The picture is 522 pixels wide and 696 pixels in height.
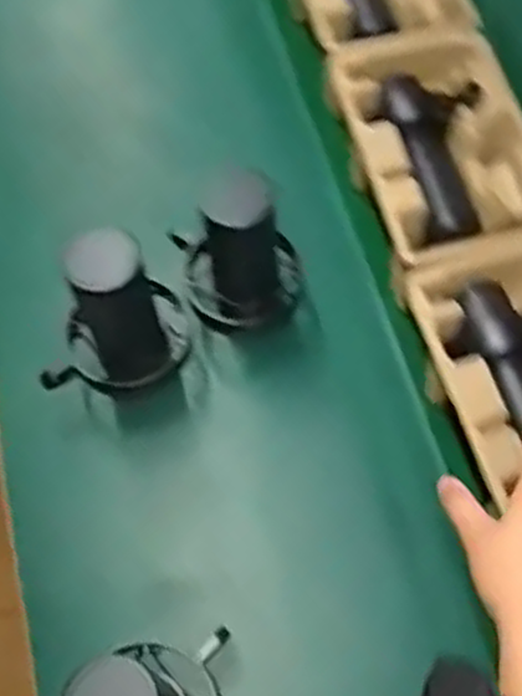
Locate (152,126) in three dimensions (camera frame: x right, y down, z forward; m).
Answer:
(-0.115, -0.235, 0.927)

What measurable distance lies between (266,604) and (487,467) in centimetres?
20.3

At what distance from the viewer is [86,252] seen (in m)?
0.60

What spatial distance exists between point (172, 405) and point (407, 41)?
0.38 meters

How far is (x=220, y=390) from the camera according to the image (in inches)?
29.37

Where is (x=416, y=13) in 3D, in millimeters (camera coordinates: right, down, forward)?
(153, -328, 840)

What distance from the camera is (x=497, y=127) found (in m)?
0.73

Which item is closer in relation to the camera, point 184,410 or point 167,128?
point 184,410

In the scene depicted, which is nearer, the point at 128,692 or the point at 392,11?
the point at 128,692

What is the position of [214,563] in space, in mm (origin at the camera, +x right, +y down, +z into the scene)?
(-37, 172, 694)

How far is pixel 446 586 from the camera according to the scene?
2.051 ft

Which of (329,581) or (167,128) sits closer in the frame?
(329,581)

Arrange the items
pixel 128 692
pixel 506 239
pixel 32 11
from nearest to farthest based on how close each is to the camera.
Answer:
pixel 128 692 → pixel 506 239 → pixel 32 11

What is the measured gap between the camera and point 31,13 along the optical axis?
3.190ft

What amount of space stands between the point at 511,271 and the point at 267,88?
0.38 meters

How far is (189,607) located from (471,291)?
33.4cm

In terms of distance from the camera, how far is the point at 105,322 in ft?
2.26

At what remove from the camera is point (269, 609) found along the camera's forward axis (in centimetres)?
66.2

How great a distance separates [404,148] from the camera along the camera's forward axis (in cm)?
73.1

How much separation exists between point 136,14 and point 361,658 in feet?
2.38

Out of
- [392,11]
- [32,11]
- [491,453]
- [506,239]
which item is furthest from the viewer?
[32,11]

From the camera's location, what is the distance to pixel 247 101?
0.92 meters

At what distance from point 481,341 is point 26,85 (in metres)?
0.58
